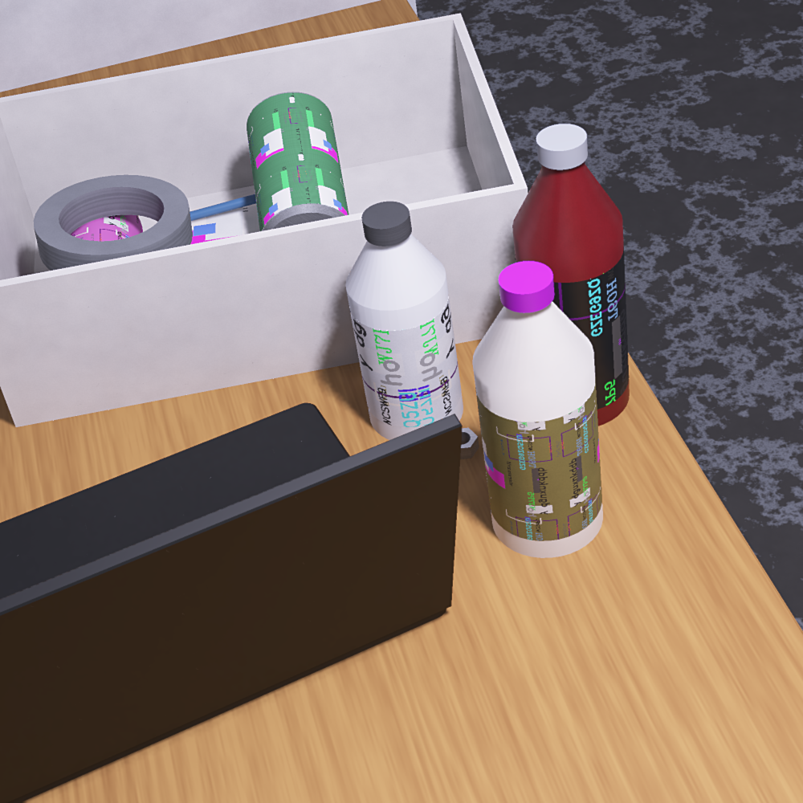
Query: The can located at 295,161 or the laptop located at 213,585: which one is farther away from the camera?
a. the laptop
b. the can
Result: b
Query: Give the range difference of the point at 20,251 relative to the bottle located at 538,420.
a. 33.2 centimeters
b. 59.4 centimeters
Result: a
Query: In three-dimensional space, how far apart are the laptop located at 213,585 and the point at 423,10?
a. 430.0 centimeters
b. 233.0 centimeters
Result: b
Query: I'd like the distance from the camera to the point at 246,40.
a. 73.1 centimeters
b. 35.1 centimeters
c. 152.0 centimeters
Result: c
